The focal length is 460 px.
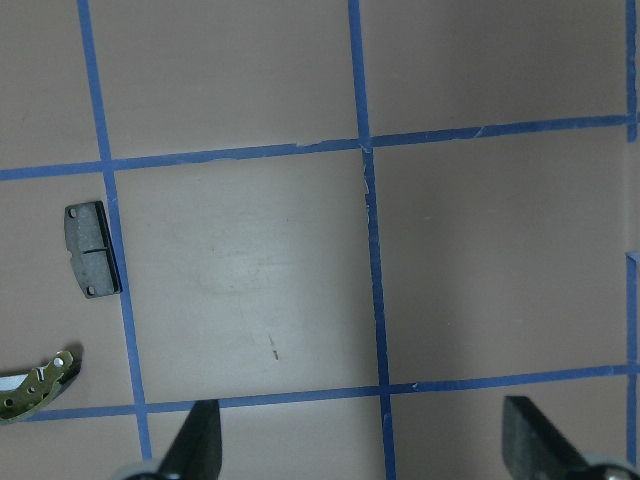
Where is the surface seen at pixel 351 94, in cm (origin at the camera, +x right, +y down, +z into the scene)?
(2.6, -13.4, 42.2)

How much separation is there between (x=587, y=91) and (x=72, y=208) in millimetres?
485

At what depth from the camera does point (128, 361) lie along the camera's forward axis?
1.490 ft

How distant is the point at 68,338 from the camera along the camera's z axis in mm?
452

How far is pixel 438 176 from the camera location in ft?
1.412

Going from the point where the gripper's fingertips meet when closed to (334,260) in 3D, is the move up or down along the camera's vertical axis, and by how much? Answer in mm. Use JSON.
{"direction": "up", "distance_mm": 40}

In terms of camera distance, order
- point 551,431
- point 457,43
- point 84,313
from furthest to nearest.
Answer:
1. point 84,313
2. point 457,43
3. point 551,431

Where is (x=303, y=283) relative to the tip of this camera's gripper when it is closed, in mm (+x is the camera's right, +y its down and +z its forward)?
(-31, -18, 284)

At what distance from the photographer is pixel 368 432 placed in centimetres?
46.3

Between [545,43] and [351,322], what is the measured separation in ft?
1.017

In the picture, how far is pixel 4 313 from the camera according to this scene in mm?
449

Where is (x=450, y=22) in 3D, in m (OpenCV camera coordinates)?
(0.114, -0.196, 0.413)

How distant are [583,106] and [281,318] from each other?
341mm

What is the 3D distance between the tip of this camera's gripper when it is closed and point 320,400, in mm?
315

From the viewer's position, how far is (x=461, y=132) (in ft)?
1.394

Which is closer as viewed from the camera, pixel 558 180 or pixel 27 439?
pixel 558 180

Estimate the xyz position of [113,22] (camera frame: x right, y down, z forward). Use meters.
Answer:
(-0.188, -0.197, 0.416)

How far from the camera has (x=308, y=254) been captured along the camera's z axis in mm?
440

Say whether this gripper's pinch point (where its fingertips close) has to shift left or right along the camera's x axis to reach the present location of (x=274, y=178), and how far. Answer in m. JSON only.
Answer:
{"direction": "left", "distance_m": 0.057}

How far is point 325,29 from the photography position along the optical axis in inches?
16.33

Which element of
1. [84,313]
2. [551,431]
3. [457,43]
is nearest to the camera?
[551,431]

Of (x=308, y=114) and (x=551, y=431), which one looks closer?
(x=551, y=431)

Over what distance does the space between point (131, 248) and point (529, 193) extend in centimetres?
37.8

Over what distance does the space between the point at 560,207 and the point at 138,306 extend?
411mm

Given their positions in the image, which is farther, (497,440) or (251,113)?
(497,440)

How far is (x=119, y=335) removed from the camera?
45.1 cm

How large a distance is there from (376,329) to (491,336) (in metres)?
0.111
